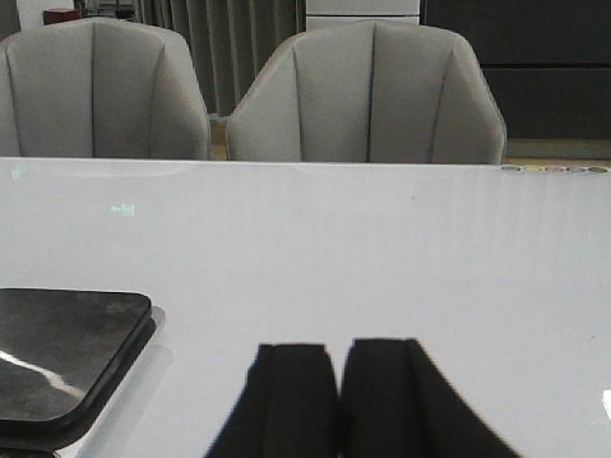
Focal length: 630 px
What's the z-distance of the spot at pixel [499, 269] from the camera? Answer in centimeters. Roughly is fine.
57cm.
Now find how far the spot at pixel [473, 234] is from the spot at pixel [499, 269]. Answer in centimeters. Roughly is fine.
8cm.
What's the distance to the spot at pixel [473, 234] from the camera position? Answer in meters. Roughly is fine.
0.64m.
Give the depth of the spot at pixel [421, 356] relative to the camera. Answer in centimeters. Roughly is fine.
12cm.
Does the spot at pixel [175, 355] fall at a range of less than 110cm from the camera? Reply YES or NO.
YES.
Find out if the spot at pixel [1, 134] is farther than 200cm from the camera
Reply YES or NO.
NO.
